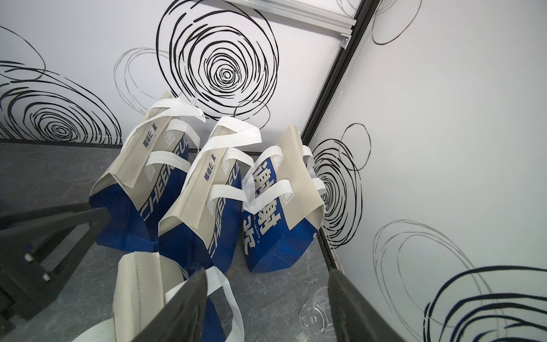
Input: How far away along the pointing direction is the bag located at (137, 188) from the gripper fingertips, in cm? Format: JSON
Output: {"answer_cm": 17.5}
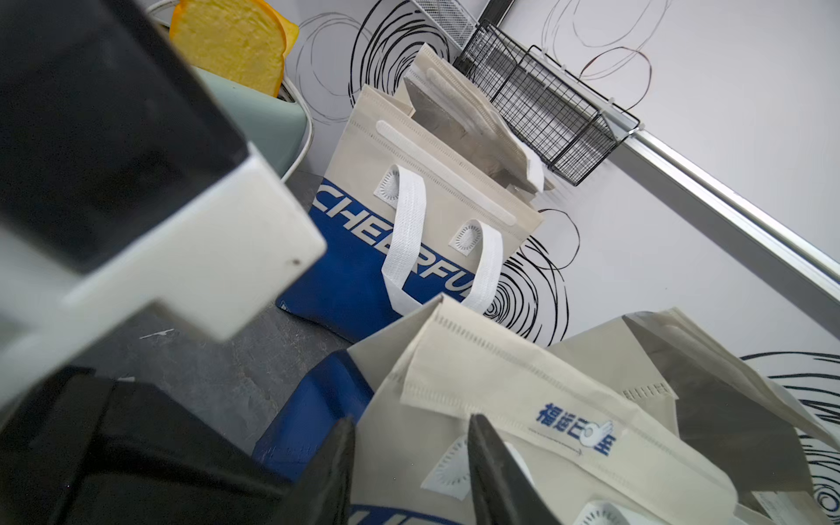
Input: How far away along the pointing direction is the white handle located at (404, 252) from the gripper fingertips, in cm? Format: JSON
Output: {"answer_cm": 14.3}
